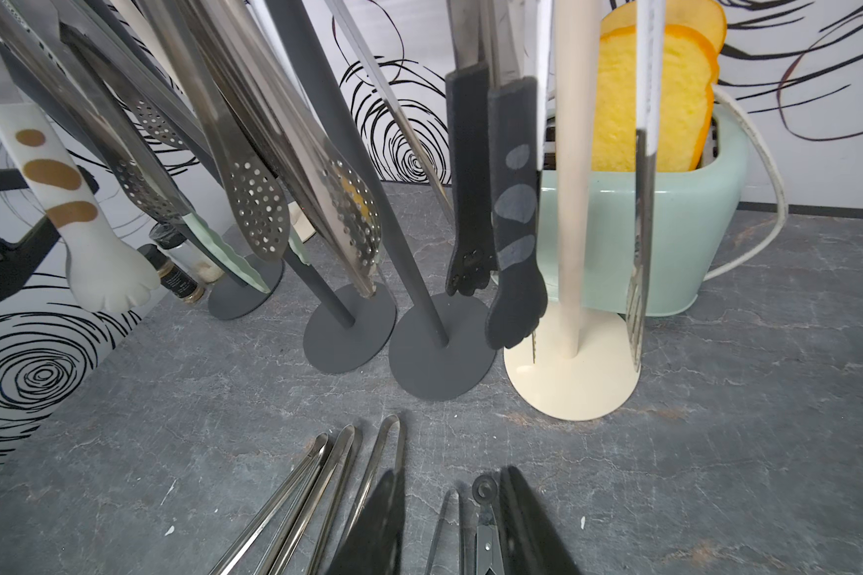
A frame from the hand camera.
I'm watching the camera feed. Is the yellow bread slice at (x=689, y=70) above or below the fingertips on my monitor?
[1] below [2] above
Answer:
2
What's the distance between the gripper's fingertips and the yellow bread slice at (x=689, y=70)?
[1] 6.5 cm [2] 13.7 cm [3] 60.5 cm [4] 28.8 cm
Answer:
4
